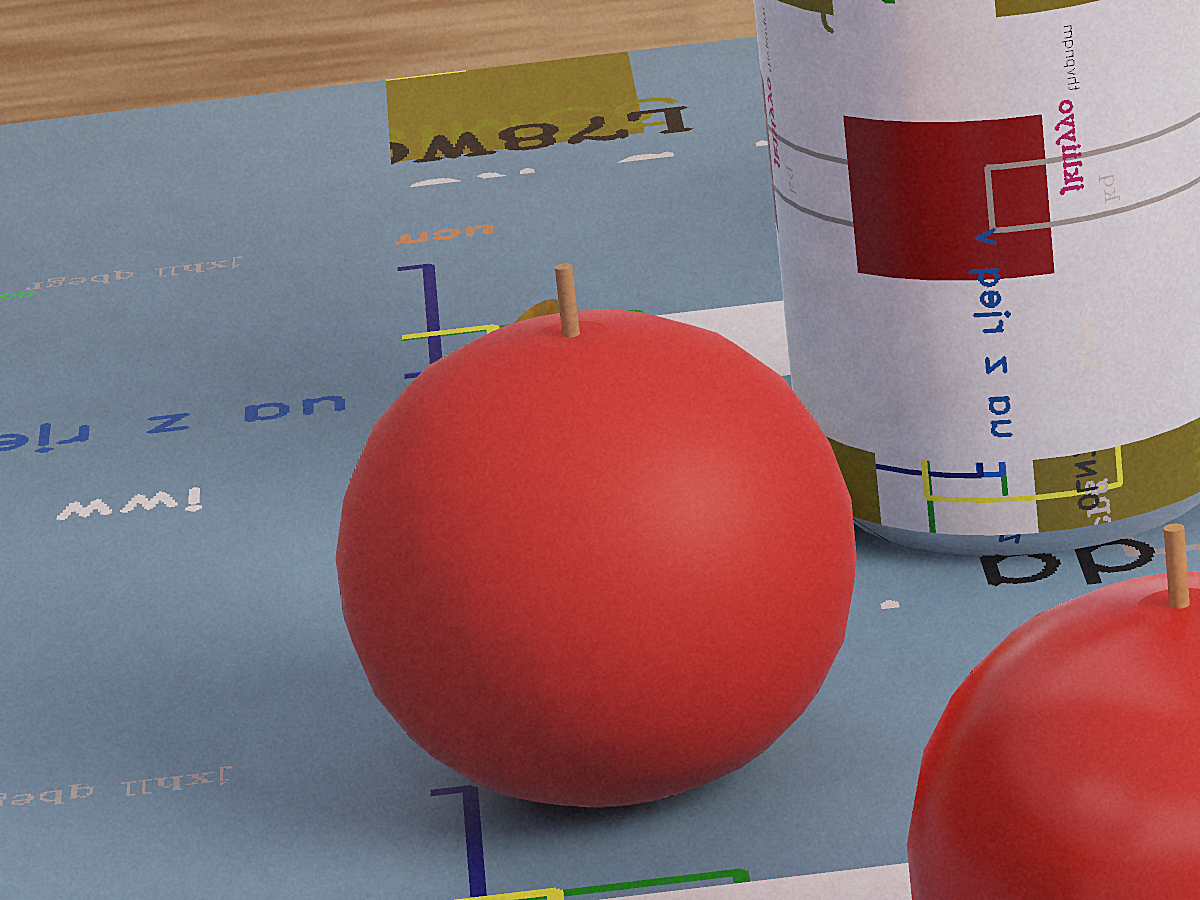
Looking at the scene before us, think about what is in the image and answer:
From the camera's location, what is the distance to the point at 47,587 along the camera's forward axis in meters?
0.89

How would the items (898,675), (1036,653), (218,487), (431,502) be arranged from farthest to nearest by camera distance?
(218,487) > (898,675) > (431,502) > (1036,653)

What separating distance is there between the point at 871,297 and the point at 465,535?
0.382 ft

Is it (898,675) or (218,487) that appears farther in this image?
(218,487)

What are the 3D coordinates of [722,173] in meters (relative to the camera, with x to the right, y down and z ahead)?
(0.024, -0.053, 1.055)

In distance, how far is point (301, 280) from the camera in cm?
102.2

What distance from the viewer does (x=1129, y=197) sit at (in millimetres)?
837

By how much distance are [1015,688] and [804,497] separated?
0.346ft

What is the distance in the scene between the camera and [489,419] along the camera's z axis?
76.0 centimetres

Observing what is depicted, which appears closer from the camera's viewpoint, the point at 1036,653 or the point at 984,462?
the point at 1036,653

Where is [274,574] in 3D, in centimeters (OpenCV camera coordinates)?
(-5.3, 2.0, 88.6)

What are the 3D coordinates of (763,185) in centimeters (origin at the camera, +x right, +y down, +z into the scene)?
(3.1, -5.1, 104.5)

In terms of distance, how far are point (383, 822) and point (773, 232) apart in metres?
0.25

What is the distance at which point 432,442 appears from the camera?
2.503 feet

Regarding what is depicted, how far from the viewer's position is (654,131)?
108.4 centimetres

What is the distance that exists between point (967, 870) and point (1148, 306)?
0.666 feet

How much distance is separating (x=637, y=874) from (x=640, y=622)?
39mm

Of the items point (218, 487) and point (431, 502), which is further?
point (218, 487)

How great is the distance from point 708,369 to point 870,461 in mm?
96

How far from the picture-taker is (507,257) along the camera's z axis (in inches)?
40.22

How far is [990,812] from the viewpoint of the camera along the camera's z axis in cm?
65.7

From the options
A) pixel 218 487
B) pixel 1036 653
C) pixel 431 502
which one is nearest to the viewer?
pixel 1036 653

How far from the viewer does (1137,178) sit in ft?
2.75
